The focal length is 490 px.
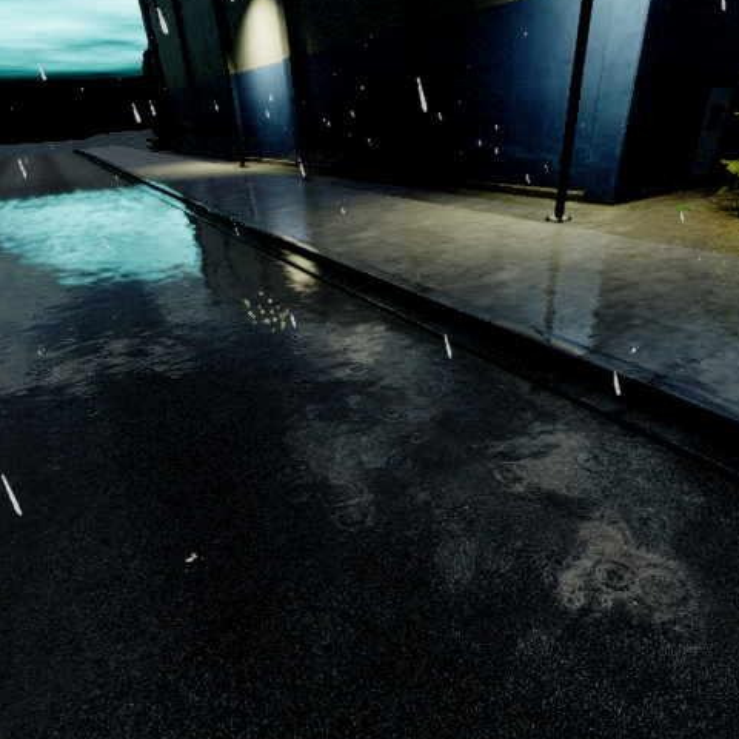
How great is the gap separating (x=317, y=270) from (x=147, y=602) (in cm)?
757

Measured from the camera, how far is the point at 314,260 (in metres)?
10.4

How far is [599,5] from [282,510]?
52.2ft

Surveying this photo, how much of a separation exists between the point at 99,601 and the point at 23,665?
495mm

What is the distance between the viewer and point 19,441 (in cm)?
503

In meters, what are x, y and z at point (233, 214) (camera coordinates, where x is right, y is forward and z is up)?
(-3.97, 14.94, 4.47)

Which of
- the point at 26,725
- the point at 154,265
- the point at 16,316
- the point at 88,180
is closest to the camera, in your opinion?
the point at 26,725

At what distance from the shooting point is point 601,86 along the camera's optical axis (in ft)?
44.5

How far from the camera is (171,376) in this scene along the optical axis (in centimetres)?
616

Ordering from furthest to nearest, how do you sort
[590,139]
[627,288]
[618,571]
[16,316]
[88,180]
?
1. [88,180]
2. [590,139]
3. [16,316]
4. [627,288]
5. [618,571]

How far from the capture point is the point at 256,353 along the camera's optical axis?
6.64 metres

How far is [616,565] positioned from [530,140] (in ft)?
53.3

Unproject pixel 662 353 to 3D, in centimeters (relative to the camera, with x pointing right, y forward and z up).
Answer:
(322, 536, 16)

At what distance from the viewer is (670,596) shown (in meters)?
2.93

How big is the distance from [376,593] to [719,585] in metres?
2.19

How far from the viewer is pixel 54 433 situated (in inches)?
202

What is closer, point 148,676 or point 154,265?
point 148,676

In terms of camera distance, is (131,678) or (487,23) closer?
(131,678)

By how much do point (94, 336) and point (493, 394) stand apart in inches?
234

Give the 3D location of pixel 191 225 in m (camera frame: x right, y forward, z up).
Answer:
(-5.34, 15.36, 4.27)

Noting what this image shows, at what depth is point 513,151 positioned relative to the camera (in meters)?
17.1

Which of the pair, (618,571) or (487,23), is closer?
(618,571)

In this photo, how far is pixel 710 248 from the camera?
955 cm
